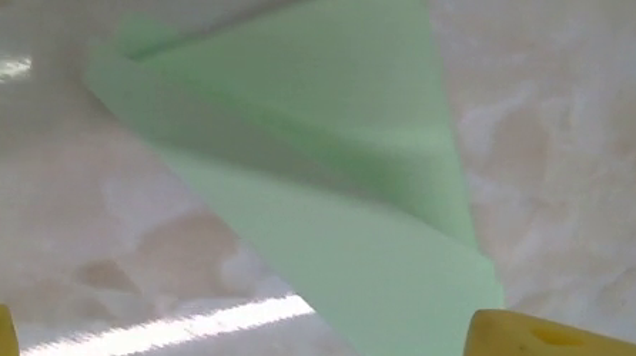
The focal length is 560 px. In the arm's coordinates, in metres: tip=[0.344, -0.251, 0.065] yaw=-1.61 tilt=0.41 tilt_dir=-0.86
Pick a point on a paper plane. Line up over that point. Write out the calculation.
Paper plane: at (340, 154)
Going straight down, the gripper lands at: (179, 230)
Offset right in the image ≈ 0.042 m
Offset up in the image ≈ 0.018 m
Image right, in the arm's axes = (cos(yaw), sin(yaw)) = (cos(-1.61), sin(-1.61)) = (-0.039, -0.999)
Image up, in the arm's axes = (-sin(yaw), cos(yaw)) = (0.999, -0.039)
Move = offset right × image right + offset up × image up = 0.042 × (-0.039, -0.999) + 0.018 × (0.999, -0.039) = (0.016, -0.043) m
New position = tip + move = (0.344, -0.251) + (0.016, -0.043) = (0.360, -0.294) m
Distance to move = √(0.016² + (-0.043)²) = 0.046 m
Lined up already (within 0.02 m)? 0.046 ≥ 0.02, so no
